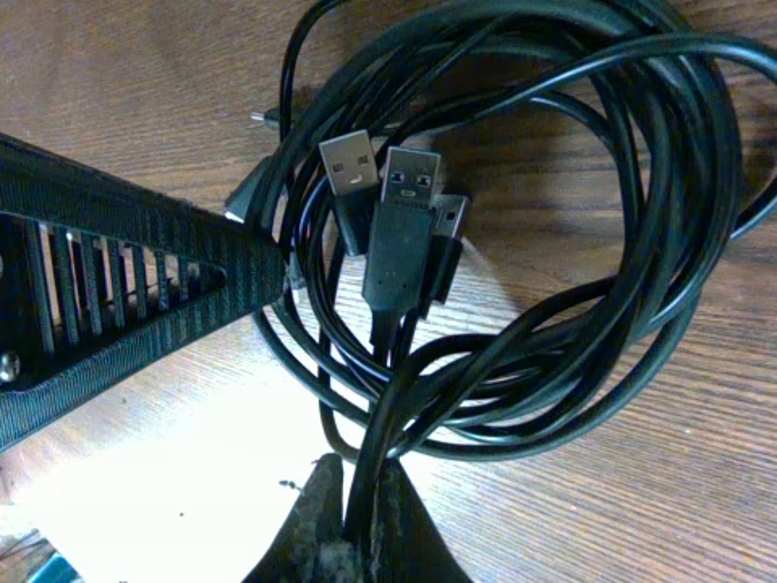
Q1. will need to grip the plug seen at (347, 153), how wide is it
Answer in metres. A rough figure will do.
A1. 0.01 m

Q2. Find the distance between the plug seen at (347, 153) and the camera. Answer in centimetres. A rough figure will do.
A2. Looks like 12 cm.

